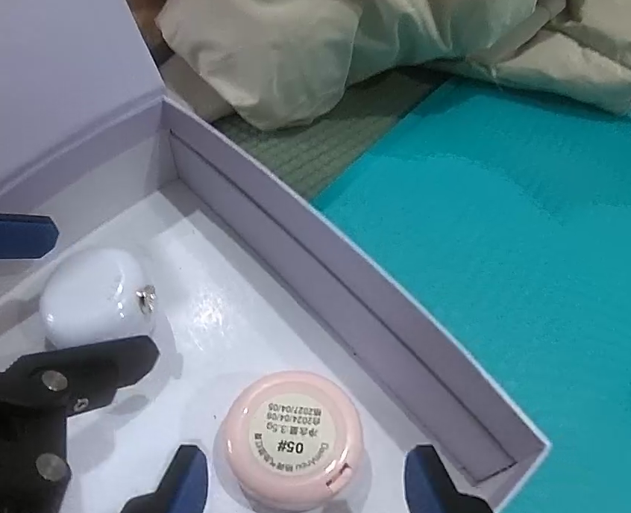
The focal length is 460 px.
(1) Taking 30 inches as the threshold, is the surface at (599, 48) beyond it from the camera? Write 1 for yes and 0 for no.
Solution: 0
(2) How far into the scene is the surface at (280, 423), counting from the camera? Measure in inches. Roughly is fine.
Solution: Roughly 6 inches.
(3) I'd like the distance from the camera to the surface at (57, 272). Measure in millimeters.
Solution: It's roughly 168 millimeters from the lens.
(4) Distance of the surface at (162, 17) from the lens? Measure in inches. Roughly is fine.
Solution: I'd estimate 10 inches.
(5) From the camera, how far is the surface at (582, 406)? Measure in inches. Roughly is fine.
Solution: About 7 inches from the camera.
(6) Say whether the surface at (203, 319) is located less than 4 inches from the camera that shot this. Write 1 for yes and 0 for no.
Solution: 0
